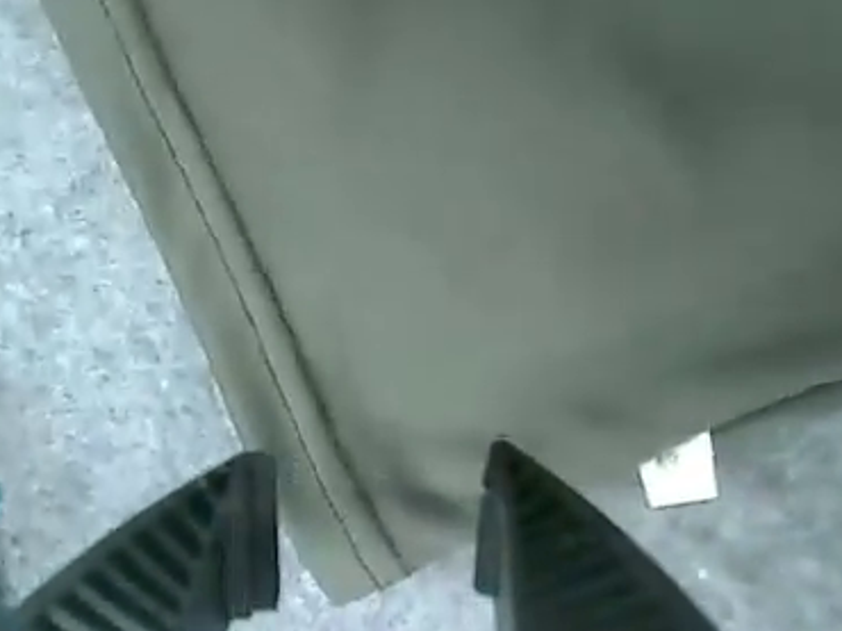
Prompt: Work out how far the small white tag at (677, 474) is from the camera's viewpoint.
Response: 235 millimeters.

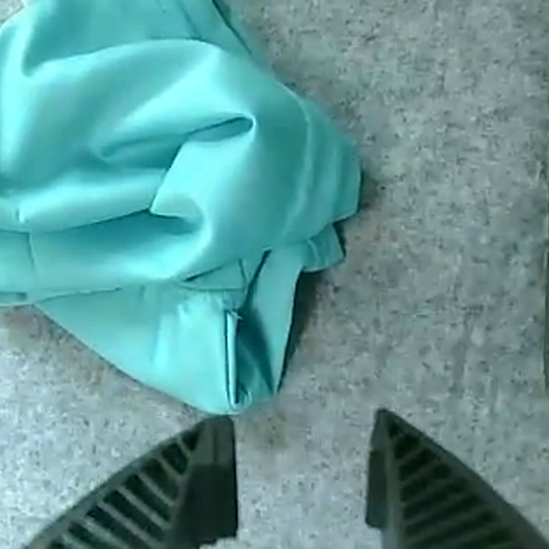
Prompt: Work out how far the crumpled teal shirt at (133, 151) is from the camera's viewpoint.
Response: 285 millimeters.

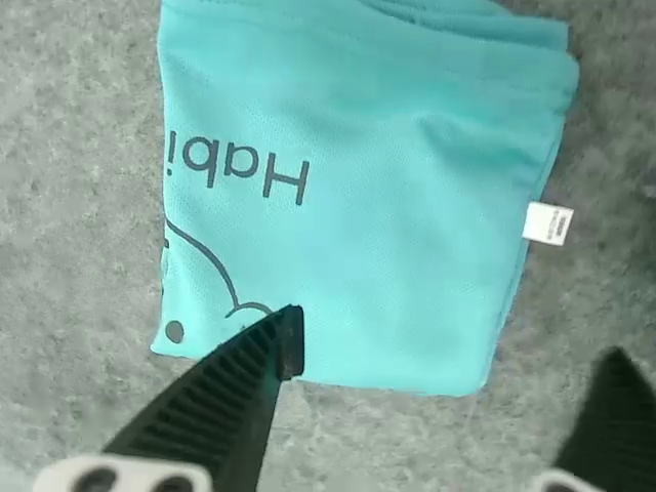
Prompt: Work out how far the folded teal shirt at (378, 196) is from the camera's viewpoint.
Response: 200 millimeters.

